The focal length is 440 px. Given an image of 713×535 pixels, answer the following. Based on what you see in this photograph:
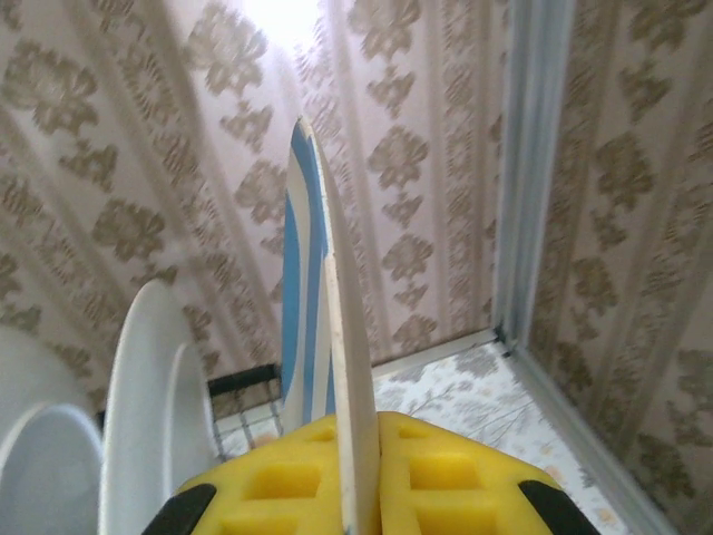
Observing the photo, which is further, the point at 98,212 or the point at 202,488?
the point at 98,212

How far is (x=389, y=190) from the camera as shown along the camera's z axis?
48.3 cm

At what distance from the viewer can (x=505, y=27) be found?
0.415 meters

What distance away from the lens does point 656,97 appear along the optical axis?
1.077 feet

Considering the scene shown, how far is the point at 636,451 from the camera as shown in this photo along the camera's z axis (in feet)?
1.566

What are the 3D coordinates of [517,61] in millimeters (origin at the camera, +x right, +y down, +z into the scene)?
(155, -202, 425)

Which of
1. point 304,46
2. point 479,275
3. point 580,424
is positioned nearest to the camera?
point 304,46

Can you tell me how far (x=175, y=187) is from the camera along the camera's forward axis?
414mm

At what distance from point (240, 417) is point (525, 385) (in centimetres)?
38.4

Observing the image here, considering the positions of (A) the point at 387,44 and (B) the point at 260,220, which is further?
(B) the point at 260,220

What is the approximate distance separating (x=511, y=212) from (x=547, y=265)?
3.22 inches

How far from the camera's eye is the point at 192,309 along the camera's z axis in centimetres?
49.8

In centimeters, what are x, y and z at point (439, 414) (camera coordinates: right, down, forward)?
(10.1, 18.5, 54.8)

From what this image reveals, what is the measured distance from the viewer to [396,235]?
1.711 ft

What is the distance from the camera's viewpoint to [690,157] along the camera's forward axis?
317 mm

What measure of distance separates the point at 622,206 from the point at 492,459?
403 mm

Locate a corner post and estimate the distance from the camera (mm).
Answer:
[535,166], 478 mm

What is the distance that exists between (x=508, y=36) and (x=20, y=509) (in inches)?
19.53
